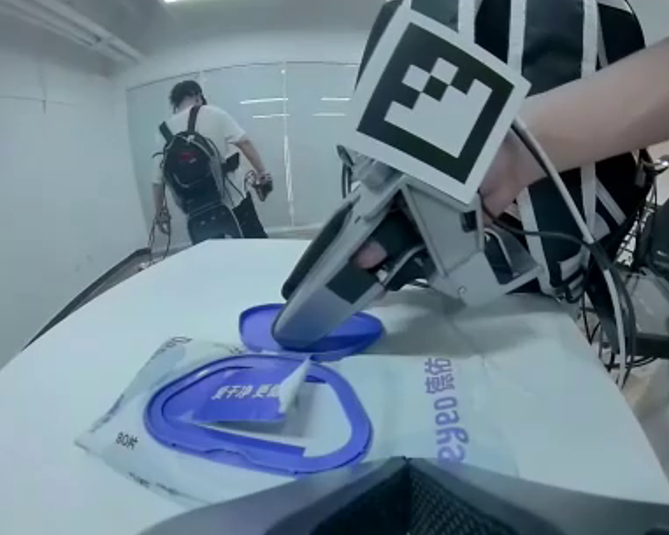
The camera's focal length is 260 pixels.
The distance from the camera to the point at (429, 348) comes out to 17.1 centimeters.
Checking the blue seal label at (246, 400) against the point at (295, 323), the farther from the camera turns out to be the point at (295, 323).
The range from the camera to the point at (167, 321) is 26.3 centimeters.
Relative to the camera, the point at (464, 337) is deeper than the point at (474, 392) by 5.1 centimeters.
